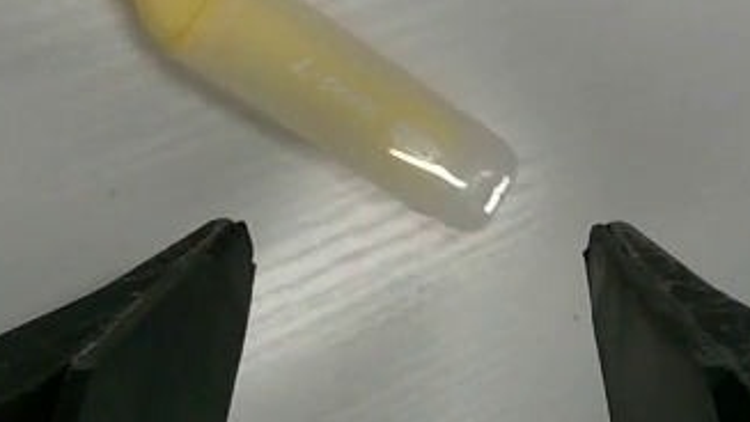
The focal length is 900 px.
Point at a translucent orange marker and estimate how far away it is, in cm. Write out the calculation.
Location: (207, 3)
Edge pixels: (257, 110), (320, 15)
Apparent size = sqrt((320 - 257)^2 + (110 - 15)^2) = 114 px
Actual size: about 2.3 cm
Distance from the camera = focal length * actual size / apparent size = 900 * 2.3 / 114 = 18.2 cm
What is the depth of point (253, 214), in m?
0.187
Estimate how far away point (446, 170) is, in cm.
19.6
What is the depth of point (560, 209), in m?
0.224
